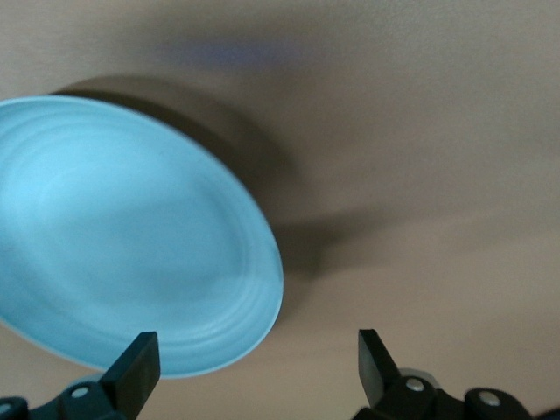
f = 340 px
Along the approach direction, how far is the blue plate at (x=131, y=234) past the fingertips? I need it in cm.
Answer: 5 cm or so.
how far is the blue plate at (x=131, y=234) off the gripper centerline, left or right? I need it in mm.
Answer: Roughly 83 mm left for the blue plate at (x=131, y=234).
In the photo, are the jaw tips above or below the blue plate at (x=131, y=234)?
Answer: The jaw tips appear below the blue plate at (x=131, y=234) in the photo.
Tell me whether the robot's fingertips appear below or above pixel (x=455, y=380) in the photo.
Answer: The robot's fingertips appear above pixel (x=455, y=380) in the photo.
